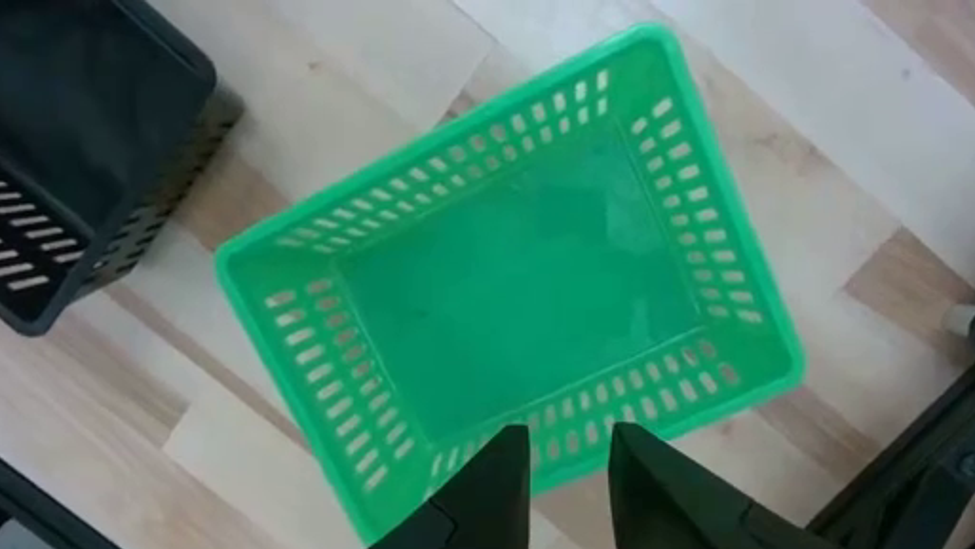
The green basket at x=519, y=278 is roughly 15.0 centimetres across.
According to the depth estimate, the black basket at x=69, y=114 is 24.8 centimetres from the camera.
